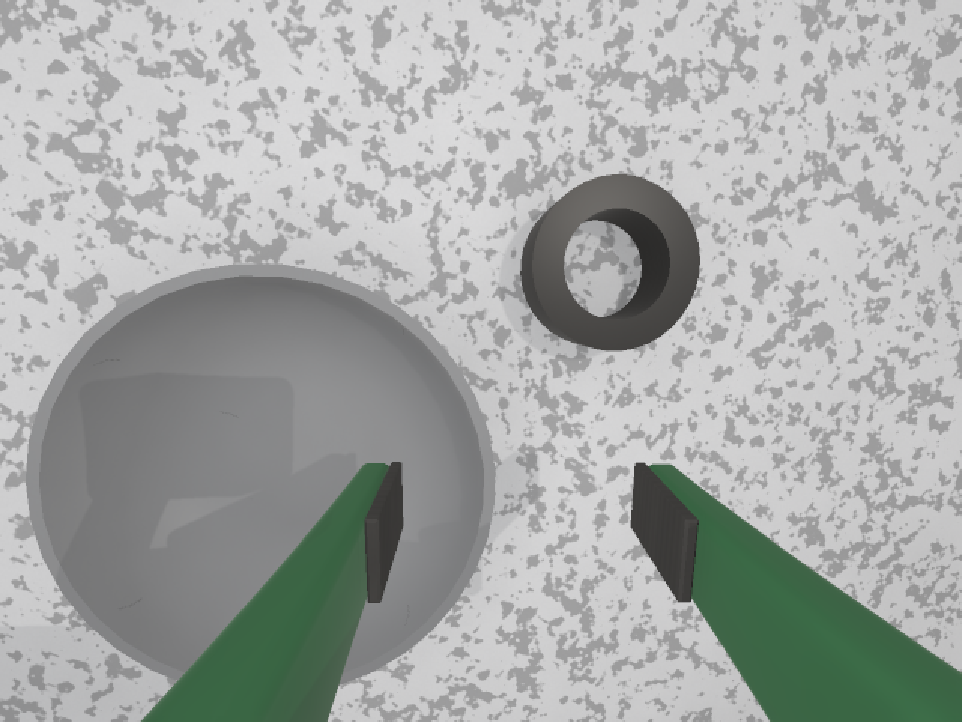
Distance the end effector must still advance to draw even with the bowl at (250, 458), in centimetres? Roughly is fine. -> Approximately 4 centimetres
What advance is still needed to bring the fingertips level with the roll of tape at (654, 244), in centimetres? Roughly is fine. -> Approximately 5 centimetres
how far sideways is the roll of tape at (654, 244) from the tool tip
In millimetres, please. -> 45 millimetres to the right
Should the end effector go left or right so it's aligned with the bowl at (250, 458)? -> Left
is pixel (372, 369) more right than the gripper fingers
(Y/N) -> N
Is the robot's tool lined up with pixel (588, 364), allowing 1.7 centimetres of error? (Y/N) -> N
